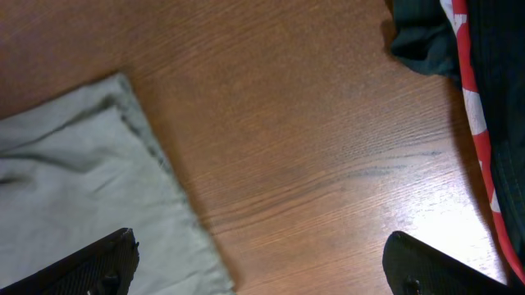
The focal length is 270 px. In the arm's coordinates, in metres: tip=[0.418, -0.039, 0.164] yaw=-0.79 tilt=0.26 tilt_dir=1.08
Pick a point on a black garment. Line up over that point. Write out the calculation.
Black garment: at (422, 37)
Going straight down, the gripper lands at: (274, 150)
Gap right in the image ~ 0.124 m
Gap up in the image ~ 0.102 m
Image right, in the arm's axes = (cos(yaw), sin(yaw)) = (cos(-0.79), sin(-0.79)) = (0.704, -0.710)
Image up, in the arm's axes = (-sin(yaw), cos(yaw)) = (0.710, 0.704)
Move = gap right * image right + gap up * image up = 0.124 * (0.704, -0.710) + 0.102 * (0.710, 0.704) = (0.160, -0.016) m
Target = tip + move = (0.418, -0.039) + (0.160, -0.016) = (0.578, -0.055) m
Length of the move = sqrt(0.160**2 + (-0.016)**2) = 0.161 m
Lined up before the move (within 0.02 m)? 0.161 >= 0.02, so no
